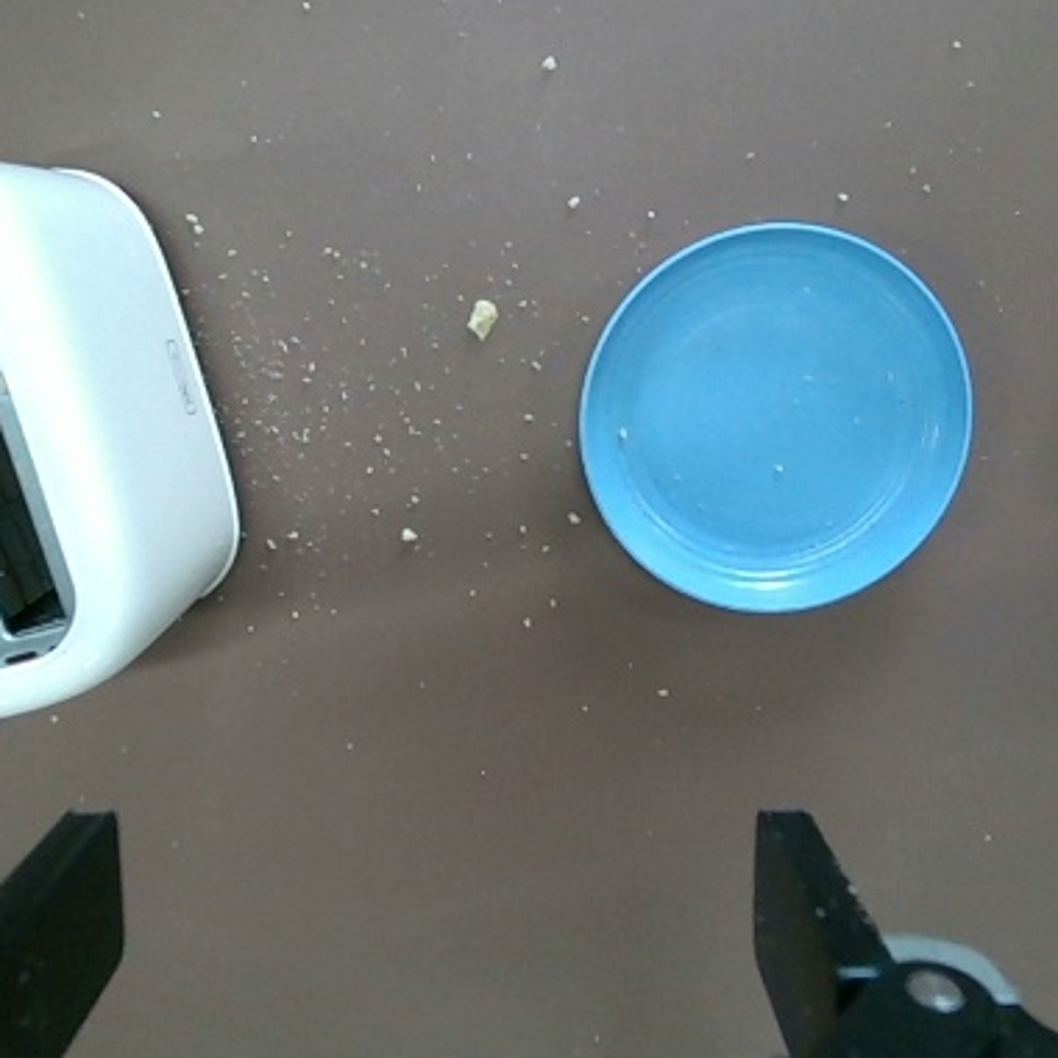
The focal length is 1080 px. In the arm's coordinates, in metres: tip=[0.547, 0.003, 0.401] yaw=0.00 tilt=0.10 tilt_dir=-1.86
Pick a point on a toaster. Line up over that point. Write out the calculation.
Toaster: pixel (4, 296)
Where the gripper would land: (513, 404)
Offset right in the image: about -0.185 m
Offset up in the image: about 0.070 m
Image right, in the arm's axes = (cos(yaw), sin(yaw)) = (cos(0.00), sin(0.00)) = (1.000, 0.000)
Image up, in the arm's axes = (-sin(yaw), cos(yaw)) = (0.000, 1.000)
Move = offset right * image right + offset up * image up = -0.185 * (1.000, 0.000) + 0.070 * (0.000, 1.000) = (-0.185, 0.070) m
New position = tip + move = (0.547, 0.003) + (-0.185, 0.070) = (0.362, 0.073) m
Length of the move = sqrt((-0.185)^2 + 0.070^2) = 0.198 m
Lined up to begin with (within 0.02 m)? 0.198 >= 0.02, so no
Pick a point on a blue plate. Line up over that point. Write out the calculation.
Blue plate: pixel (775, 393)
Where the gripper would land: (513, 404)
Offset right in the image: about 0.135 m
Offset up in the image: about 0.005 m
Image right, in the arm's axes = (cos(yaw), sin(yaw)) = (cos(0.00), sin(0.00)) = (1.000, 0.000)
Image up, in the arm's axes = (-sin(yaw), cos(yaw)) = (0.000, 1.000)
Move = offset right * image right + offset up * image up = 0.135 * (1.000, 0.000) + 0.005 * (0.000, 1.000) = (0.135, 0.005) m
New position = tip + move = (0.547, 0.003) + (0.135, 0.005) = (0.682, 0.008) m
Length of the move = sqrt(0.135^2 + 0.005^2) = 0.135 m
Lined up to begin with (within 0.02 m)? 0.135 >= 0.02, so no
